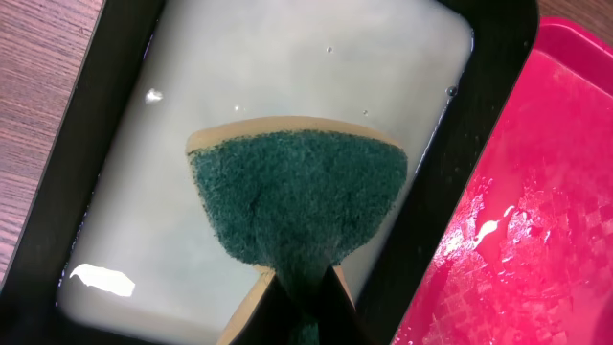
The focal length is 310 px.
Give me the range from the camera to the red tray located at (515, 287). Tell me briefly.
Measured from the camera, the red tray is 23cm away.
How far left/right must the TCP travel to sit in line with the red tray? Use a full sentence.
The left/right displacement of the red tray relative to the tool tip is 16cm to the right.
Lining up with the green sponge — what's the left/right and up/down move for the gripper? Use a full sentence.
In the wrist camera view, aligning the jaws with the green sponge takes a move of 0cm to the left and 3cm up.
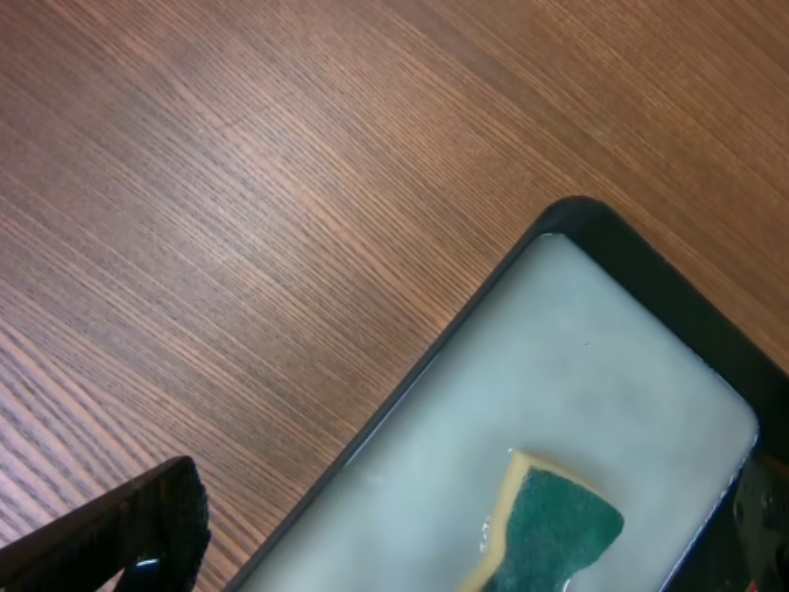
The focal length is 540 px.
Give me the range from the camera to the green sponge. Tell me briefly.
Measured from the camera, the green sponge is 24cm away.
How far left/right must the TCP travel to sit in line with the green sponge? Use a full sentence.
The left/right displacement of the green sponge relative to the tool tip is 4cm to the right.
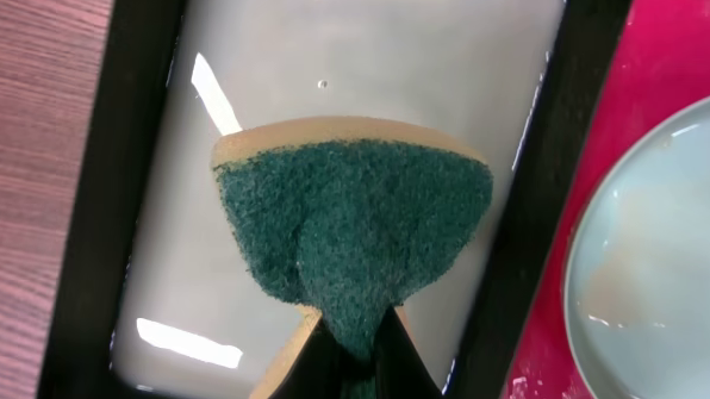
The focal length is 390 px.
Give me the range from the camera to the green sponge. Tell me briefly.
Measured from the camera, the green sponge is 9cm away.
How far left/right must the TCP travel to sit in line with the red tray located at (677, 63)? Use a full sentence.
The left/right displacement of the red tray relative to the tool tip is 15cm to the right.
